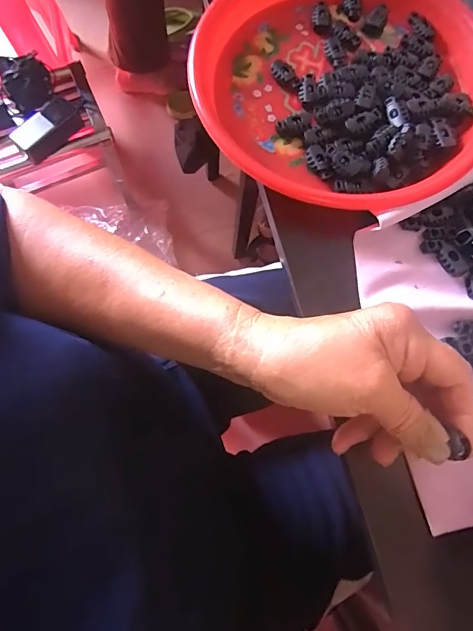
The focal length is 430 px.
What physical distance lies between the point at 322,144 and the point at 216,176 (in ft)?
2.901

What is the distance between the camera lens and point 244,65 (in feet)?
1.133

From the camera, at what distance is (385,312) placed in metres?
0.229

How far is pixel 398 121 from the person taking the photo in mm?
319

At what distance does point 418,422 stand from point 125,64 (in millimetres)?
1210

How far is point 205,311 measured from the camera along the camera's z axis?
0.255 meters

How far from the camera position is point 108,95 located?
45.31 inches

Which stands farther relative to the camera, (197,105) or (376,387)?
(197,105)

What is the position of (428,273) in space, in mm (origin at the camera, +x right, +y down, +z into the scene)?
(139, -31, 312)

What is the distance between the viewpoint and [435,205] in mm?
312

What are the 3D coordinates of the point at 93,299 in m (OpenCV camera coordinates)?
(-0.094, -0.011, 0.278)

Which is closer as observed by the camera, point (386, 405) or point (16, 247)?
point (386, 405)

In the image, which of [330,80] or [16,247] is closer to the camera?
[16,247]

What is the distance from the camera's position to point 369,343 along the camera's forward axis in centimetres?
22.1

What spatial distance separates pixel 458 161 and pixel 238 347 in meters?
0.219

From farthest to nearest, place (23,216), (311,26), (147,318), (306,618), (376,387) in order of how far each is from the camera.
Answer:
(306,618) > (311,26) > (23,216) > (147,318) > (376,387)

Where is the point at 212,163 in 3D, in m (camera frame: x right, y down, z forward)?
(-0.068, -0.417, 1.142)

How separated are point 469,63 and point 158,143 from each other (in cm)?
97.2

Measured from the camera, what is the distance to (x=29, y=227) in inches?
11.29

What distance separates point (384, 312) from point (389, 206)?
0.105 m

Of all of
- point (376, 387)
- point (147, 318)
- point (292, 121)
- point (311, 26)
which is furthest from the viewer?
point (311, 26)

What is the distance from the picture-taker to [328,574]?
1.465 ft

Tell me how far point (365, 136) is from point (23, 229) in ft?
0.845
